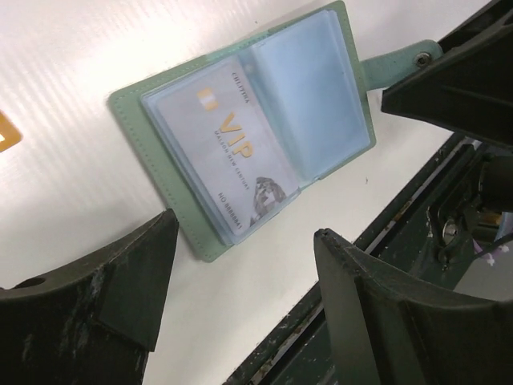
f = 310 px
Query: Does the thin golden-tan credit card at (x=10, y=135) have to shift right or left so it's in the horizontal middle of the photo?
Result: right
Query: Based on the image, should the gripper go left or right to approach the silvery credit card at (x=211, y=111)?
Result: left
